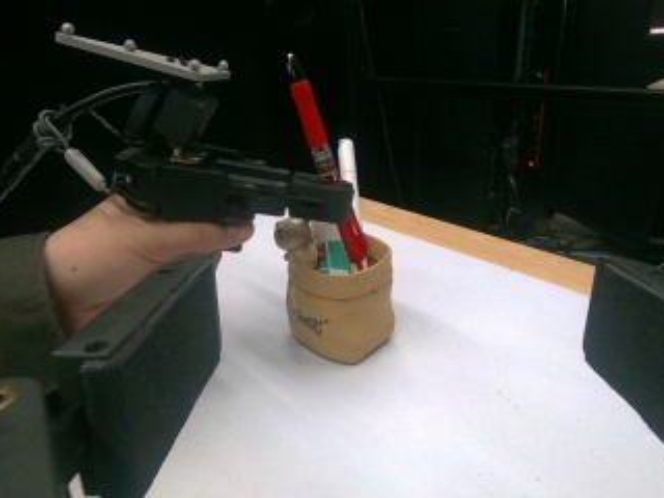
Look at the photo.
> how far past the surface at column 146, row 212 is the surface at column 542, row 337, depth-wise
I need it in cm. No need to be exact. Number only.
8
> Can you see whether the surface at column 108, row 252 or the tan pouch at column 341, row 301 is farther from the camera?
tan pouch at column 341, row 301
> I need to know: is the surface at column 140, row 308 nearer the camera than the surface at column 364, row 370 is?
yep
> How far does the surface at column 590, row 160 lie from the point of view of this shot? I need it in cm. No need to be exact. Number only.
178
> the camera and the surface at column 389, row 88 more than 200 cm apart?
nope
